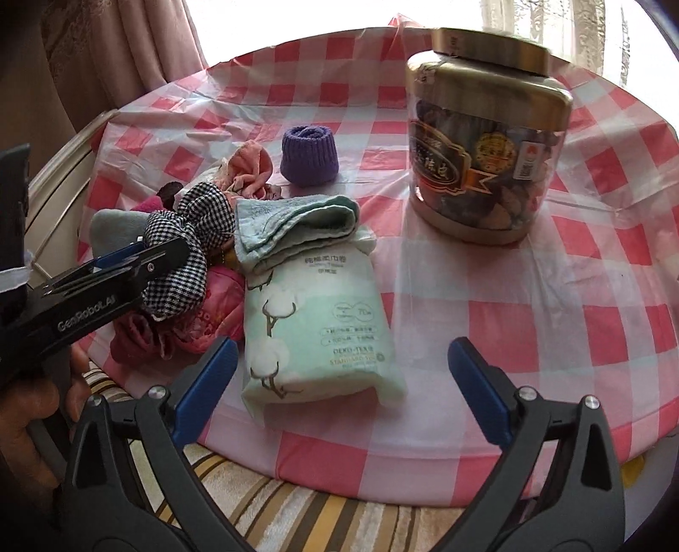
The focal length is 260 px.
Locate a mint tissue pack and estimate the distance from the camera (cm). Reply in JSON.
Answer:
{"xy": [314, 323], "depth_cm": 13.7}

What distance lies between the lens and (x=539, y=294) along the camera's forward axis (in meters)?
0.165

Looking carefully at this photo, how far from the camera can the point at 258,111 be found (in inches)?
17.34

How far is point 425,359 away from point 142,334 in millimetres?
202

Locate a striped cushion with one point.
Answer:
(297, 518)

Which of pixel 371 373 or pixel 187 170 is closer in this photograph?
pixel 371 373

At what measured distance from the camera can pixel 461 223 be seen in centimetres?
19.5

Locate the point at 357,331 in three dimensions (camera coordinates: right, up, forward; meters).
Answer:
(0.007, -0.036, 0.136)

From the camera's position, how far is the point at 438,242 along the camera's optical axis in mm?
212

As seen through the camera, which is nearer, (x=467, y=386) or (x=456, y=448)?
(x=467, y=386)

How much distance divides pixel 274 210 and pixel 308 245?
0.058 m

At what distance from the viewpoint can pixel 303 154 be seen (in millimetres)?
253

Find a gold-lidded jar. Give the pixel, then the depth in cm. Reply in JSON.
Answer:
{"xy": [484, 140], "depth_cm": 13.3}

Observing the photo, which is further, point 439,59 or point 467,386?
point 439,59

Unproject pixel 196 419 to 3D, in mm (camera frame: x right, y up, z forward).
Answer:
(-48, -50, 63)

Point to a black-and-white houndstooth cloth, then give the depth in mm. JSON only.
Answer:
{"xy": [181, 282], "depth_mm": 145}

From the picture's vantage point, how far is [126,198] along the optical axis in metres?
0.302

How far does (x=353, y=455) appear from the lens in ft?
0.408

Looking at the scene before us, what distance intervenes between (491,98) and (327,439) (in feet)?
0.747

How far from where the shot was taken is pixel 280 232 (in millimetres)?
160

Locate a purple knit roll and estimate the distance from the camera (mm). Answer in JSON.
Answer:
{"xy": [310, 157], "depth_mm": 256}

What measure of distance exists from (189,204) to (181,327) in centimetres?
9.2

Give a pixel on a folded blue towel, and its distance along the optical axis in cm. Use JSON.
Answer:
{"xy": [293, 225], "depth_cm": 16.6}
